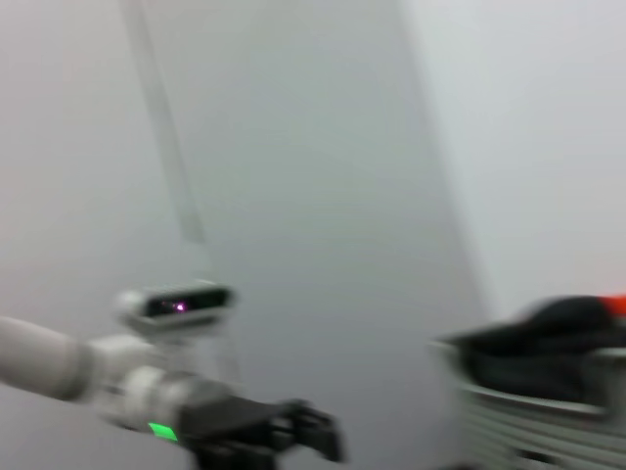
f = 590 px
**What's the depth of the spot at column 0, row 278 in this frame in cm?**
73.1cm.

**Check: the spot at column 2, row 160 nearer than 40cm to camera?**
No.

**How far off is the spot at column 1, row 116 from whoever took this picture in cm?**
75.6cm.

